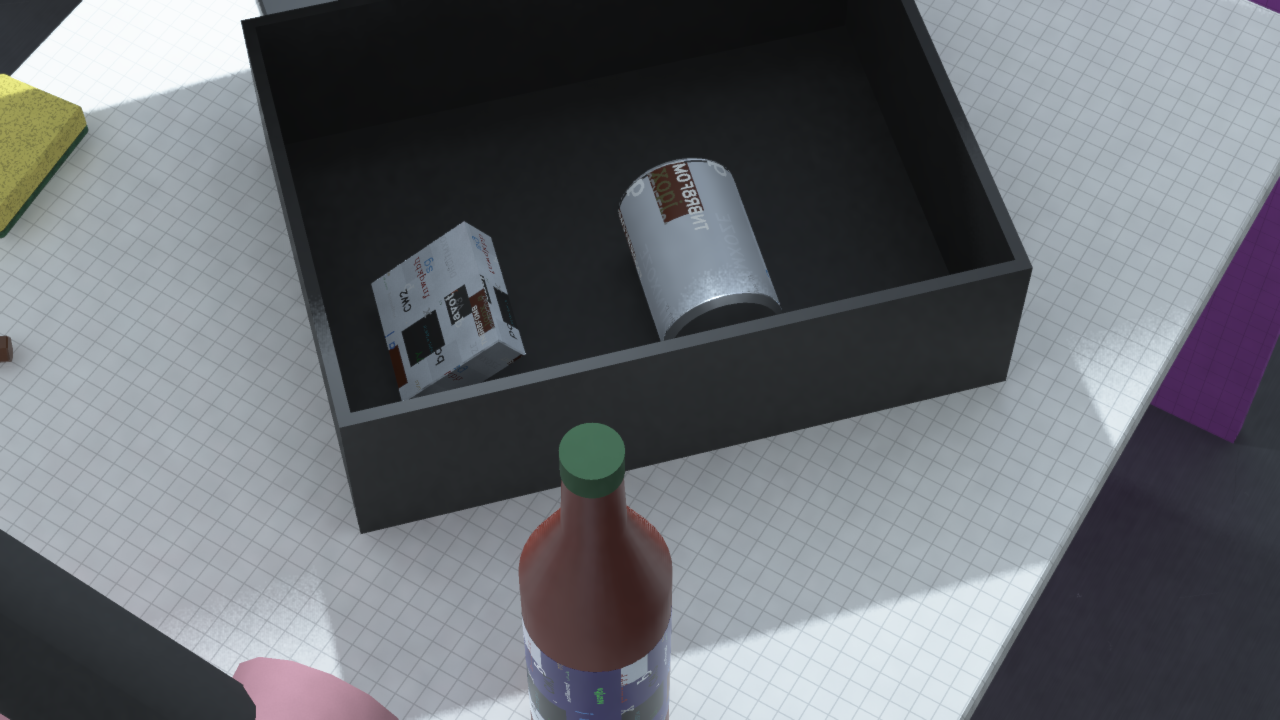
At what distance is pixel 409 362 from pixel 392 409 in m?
0.124

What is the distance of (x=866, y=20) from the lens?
5.129 feet

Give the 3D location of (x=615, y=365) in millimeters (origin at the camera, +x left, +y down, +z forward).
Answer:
(14, 3, 1334)

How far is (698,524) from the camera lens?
141.5 cm

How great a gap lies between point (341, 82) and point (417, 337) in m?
0.192

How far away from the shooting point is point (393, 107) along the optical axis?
1.562 meters

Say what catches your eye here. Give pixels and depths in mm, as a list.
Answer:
- can (695, 249): 1422 mm

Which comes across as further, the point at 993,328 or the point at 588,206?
the point at 588,206

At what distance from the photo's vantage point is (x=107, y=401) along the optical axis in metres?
1.460

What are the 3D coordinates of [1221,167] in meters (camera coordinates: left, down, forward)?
(-0.375, -0.124, 1.558)

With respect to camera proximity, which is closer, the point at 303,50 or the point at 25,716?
the point at 25,716

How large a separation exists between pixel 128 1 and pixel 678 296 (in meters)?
0.475

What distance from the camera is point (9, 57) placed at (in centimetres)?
261.6

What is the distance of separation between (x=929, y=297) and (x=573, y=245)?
10.24 inches

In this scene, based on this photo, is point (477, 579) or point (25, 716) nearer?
point (25, 716)

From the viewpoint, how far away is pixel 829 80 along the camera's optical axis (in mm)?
1592

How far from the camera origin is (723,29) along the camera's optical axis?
1.587 metres

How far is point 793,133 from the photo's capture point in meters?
1.568
